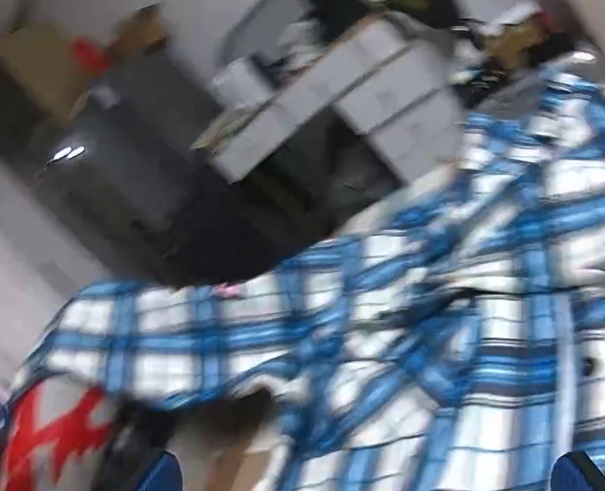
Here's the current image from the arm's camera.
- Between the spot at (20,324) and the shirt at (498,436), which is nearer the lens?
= shirt at (498,436)
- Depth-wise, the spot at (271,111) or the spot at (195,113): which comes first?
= spot at (271,111)
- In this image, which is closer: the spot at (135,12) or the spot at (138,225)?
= spot at (135,12)
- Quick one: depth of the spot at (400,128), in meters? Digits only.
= 1.47
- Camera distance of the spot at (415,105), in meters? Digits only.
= 1.40
